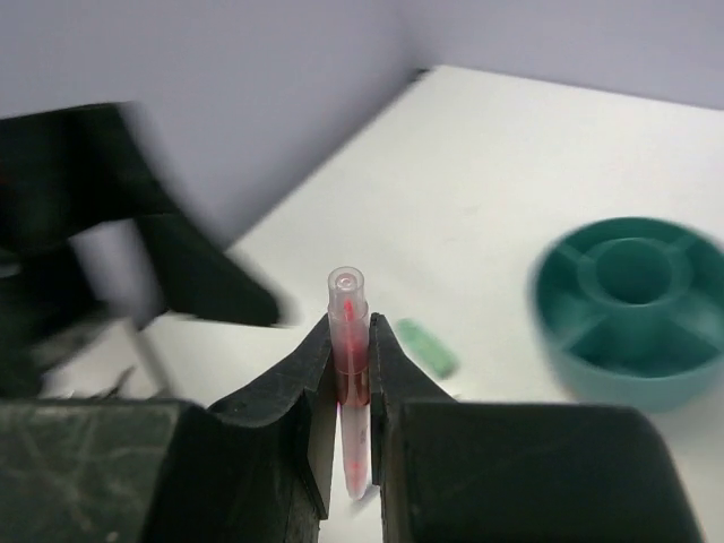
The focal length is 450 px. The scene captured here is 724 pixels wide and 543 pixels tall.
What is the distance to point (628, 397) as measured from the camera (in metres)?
0.32

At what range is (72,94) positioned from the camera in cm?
54.9

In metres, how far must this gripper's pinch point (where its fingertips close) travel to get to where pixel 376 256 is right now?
0.44

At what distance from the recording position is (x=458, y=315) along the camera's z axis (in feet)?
1.61

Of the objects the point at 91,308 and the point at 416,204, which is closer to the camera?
the point at 91,308

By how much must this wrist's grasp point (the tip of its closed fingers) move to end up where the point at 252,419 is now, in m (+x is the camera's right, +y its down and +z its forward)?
(-0.012, 0.003, -0.084)

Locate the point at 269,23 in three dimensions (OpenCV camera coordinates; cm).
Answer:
(-15.5, -37.3, 66.9)

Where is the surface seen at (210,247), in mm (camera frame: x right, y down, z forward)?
(-71, -9, 197)

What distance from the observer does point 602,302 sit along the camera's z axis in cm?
31.9

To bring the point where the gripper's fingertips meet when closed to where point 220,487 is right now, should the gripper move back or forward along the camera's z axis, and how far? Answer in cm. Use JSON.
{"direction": "back", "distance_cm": 10.2}

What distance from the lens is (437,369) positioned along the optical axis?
0.45 metres

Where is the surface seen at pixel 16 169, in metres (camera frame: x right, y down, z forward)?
(-0.134, -0.037, 0.166)

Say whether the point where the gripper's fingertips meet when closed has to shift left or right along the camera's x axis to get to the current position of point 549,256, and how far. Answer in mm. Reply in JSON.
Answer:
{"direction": "right", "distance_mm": 160}

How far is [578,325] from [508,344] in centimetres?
7.7

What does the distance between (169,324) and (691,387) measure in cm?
64.1

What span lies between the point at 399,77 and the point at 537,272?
62.9 centimetres

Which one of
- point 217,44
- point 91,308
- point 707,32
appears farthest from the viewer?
point 217,44

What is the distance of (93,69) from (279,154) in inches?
11.68

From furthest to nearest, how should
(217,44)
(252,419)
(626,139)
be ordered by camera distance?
(217,44)
(626,139)
(252,419)

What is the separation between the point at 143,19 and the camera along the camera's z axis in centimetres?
56.4

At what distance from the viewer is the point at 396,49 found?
2.762 ft

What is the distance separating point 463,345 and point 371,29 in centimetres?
61.0

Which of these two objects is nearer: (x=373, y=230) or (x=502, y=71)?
(x=373, y=230)

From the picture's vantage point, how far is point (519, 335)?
0.45m

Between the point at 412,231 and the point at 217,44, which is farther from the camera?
the point at 217,44

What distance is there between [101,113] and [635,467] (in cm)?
22.2

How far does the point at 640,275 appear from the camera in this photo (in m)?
0.34
